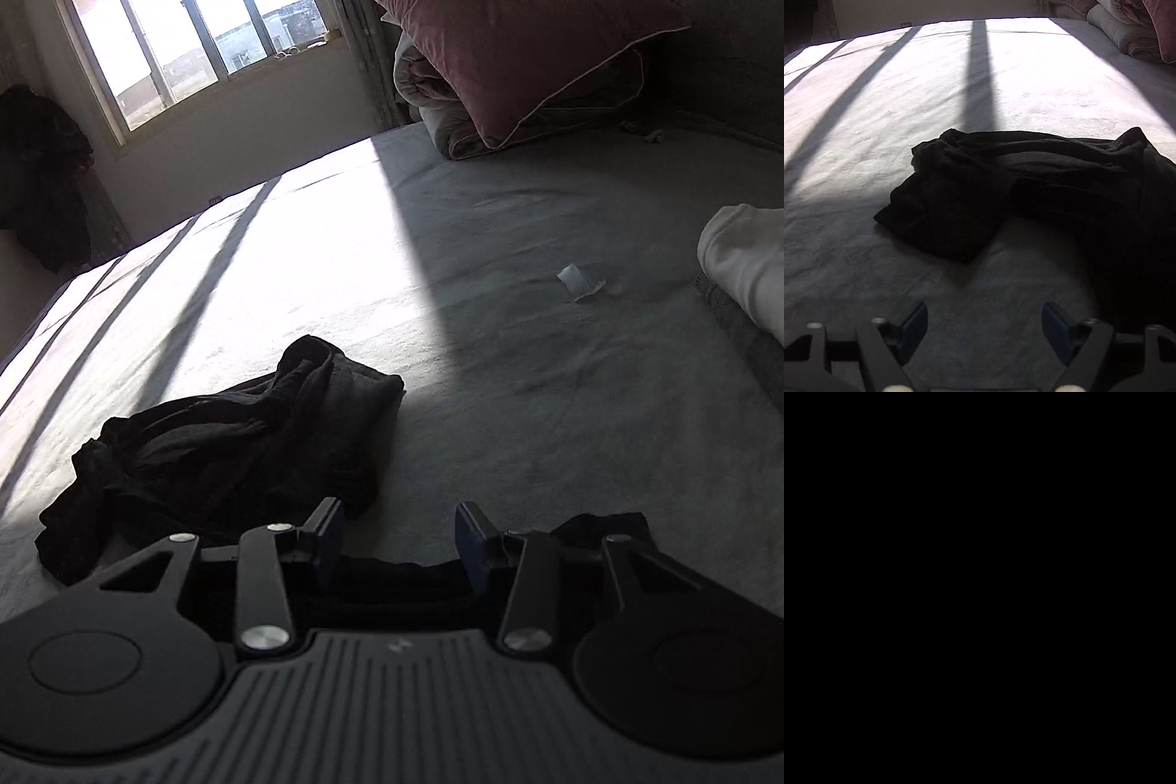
Prompt: Would you say the surface at column 1049, row 157 is behind the black garment located at column 1065, row 192, depth-wise, from the camera's view? Answer yes or no.
Response: Yes.

Prompt: Along the viewing direction, how far away is the grey bed located at column 829, row 157? Tell me briefly.
Response: Estimated at 16.4 inches.

Prompt: Estimate how far from the lens the surface at column 870, row 327 is. Tell me briefly.
Response: 3.4 inches, roughly.

Prompt: Quick one: how much further out is the surface at column 1175, row 120 than the surface at column 967, row 349? Answer in a sentence.
Response: The surface at column 1175, row 120 is farther by 10.1 inches.

Prompt: farther from camera: the surface at column 1046, row 70 or the surface at column 1017, row 199? Answer in a sentence.
Response: I think the surface at column 1046, row 70.

Prompt: I'd like the distance from the camera to the surface at column 1093, row 42. Tell me briefly.
Response: 34.5 inches from the camera.

